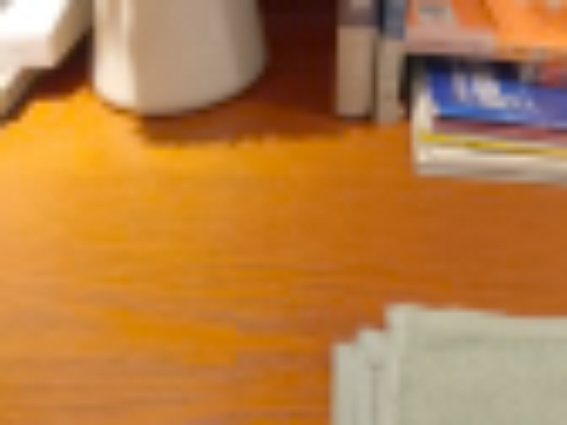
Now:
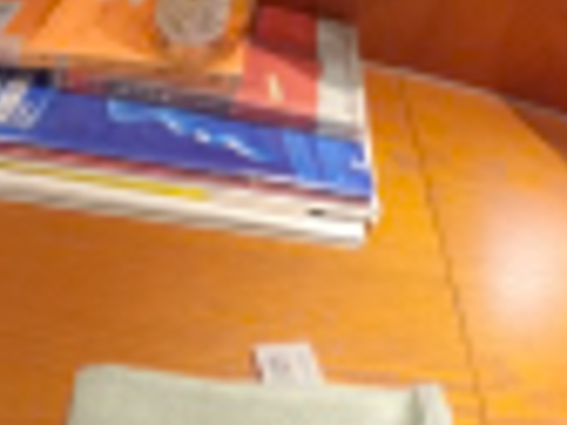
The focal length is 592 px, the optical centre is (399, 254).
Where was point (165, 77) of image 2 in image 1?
out of view
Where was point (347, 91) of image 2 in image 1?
out of view
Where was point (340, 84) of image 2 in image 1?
out of view
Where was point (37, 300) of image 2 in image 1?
out of view
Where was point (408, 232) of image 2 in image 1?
out of view
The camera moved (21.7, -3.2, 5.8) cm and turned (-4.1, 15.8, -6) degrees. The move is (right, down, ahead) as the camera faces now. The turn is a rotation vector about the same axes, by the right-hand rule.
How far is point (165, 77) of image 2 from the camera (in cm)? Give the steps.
Match in image 1: out of view, so can't triangulate
Depth by eye ≈ 34.1 cm
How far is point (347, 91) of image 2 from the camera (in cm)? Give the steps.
Match in image 1: out of view, so can't triangulate
Depth by eye ≈ 40.8 cm
